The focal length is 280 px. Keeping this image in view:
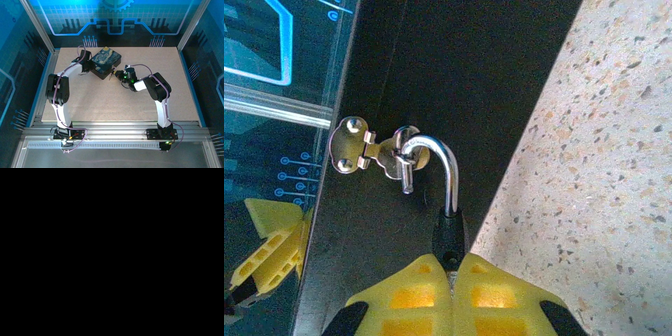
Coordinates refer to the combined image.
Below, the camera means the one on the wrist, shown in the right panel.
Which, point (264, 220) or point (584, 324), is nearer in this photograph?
point (584, 324)

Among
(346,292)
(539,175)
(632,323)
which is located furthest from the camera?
(346,292)

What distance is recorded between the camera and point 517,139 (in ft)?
0.446

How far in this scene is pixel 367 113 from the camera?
10.3 cm

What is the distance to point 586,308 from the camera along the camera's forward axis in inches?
3.69

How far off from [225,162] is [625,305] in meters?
0.715

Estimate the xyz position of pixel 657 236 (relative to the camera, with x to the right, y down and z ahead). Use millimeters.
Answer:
(60, 19, 79)

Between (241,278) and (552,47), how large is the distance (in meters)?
0.235

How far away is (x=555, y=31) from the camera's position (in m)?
0.118

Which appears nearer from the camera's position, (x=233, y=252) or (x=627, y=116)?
(x=627, y=116)

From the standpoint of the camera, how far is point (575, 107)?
110 millimetres

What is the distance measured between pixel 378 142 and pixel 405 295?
0.060 m

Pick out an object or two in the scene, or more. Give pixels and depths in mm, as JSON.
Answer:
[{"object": "hasp", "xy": [364, 149], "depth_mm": 106}, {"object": "padlock", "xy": [448, 231], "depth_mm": 97}]

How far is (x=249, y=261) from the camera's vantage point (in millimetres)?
183

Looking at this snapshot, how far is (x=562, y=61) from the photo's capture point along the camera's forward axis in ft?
0.390

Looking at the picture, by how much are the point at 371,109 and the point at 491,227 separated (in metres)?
0.085

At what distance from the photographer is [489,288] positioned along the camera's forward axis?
0.232ft

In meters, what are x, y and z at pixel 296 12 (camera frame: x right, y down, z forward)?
(-0.219, -0.228, 0.391)
